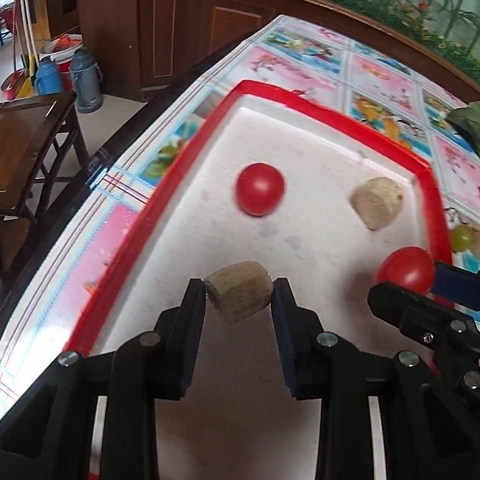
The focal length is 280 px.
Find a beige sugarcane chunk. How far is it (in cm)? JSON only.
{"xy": [239, 290], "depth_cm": 10.7}
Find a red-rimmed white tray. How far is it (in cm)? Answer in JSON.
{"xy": [239, 427], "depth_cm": 10.7}
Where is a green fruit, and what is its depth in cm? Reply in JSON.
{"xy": [460, 235], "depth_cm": 18.7}
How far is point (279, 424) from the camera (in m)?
0.110
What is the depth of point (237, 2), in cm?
94.2
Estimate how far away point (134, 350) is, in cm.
7.1
